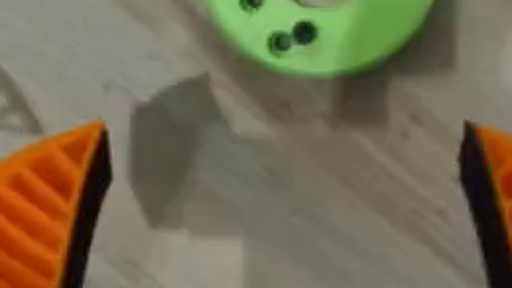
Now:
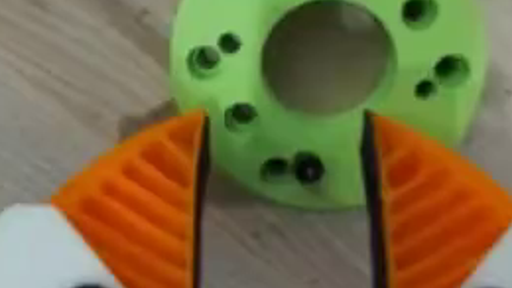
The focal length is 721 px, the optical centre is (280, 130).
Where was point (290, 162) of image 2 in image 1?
[290, 33]
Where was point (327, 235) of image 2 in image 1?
[329, 108]
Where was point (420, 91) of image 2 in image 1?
out of view
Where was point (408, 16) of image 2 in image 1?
out of view
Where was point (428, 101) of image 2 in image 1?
out of view
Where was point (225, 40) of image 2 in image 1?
out of view
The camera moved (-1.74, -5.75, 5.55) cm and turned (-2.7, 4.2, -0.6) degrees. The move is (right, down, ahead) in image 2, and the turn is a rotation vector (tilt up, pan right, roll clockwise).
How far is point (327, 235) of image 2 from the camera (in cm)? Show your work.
In image 1: (329, 108)
Lens distortion: small
Without the rotation = (329, 108) rotated by (2.7, -4.2, 0.6) degrees = (277, 74)
Shift in y = 74 − 235 = -161 px
Pixels from centre = 74 − 130 = -56 px
Depth = (focal length × move down − pixels from centre × move ahead) ÷ shift = (721 × (-5.75) − (-56) × 5.55) ÷ (-161) = (-4145.75 − (-310.8)) ÷ (-161) = -3834.95 ÷ (-161) = 23.8 cm
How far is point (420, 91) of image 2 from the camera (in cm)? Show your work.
In image 1: out of view, so can't triangulate
Depth ≈ 21.1 cm
